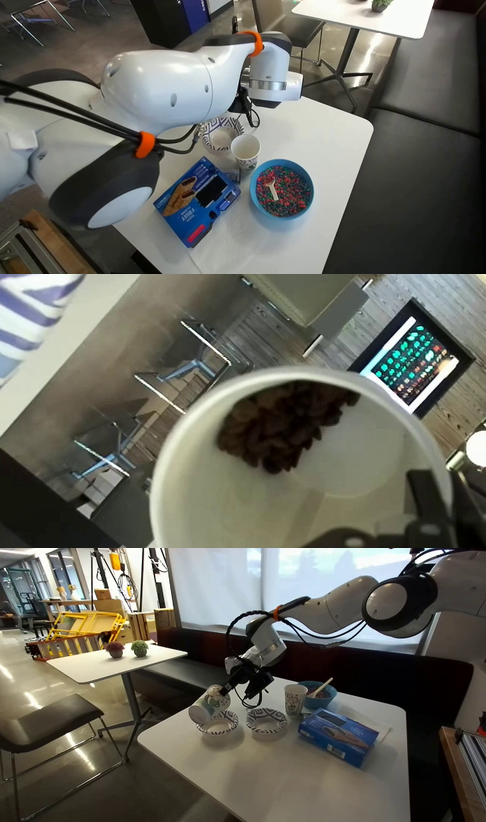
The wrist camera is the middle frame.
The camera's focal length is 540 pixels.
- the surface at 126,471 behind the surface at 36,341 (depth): 436.5 centimetres
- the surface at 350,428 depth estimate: 21.7 centimetres
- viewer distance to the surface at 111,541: 216.7 centimetres
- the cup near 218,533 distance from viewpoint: 18.7 centimetres
